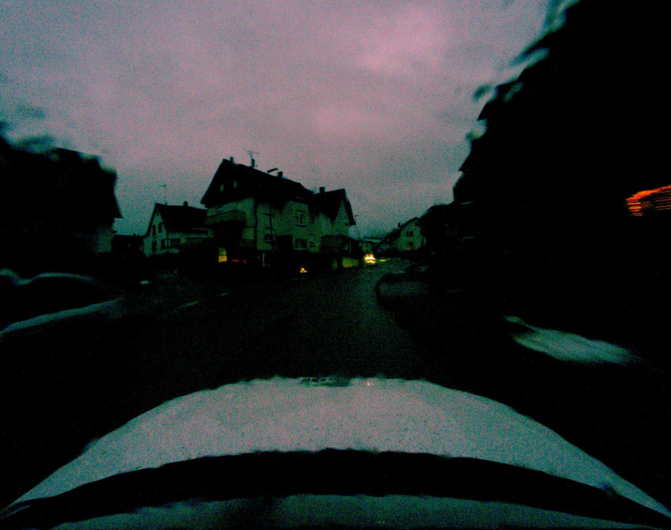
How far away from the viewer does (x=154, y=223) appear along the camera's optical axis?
4846cm

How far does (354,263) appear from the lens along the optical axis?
1933 inches

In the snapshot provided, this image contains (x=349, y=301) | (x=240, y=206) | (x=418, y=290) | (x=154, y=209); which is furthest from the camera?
(x=154, y=209)

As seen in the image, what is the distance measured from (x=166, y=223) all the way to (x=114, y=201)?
28.1 meters

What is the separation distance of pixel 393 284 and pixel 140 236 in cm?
5831

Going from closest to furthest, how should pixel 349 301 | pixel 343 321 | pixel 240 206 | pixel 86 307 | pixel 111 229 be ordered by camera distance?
pixel 86 307 < pixel 343 321 < pixel 349 301 < pixel 111 229 < pixel 240 206

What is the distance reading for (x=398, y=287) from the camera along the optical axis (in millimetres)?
14198

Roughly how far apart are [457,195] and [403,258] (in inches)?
1866

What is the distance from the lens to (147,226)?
4963 cm

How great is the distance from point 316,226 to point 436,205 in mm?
17085

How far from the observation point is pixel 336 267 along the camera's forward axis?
1543 inches

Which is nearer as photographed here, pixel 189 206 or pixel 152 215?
pixel 152 215

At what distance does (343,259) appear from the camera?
43.0 metres

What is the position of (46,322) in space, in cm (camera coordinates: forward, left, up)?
(339, 318, -63)

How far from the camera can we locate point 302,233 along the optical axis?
113 ft

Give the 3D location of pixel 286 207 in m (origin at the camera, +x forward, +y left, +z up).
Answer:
(33.41, 5.15, 6.03)

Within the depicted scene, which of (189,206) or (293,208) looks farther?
(189,206)

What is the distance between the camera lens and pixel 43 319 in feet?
11.1

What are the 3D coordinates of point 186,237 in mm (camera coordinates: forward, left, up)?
(48383, 23167, 4224)

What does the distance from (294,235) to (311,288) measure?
19.0m

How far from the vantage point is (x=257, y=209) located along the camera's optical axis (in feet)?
102

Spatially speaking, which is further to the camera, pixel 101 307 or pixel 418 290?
pixel 418 290

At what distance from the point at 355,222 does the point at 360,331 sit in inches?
2054
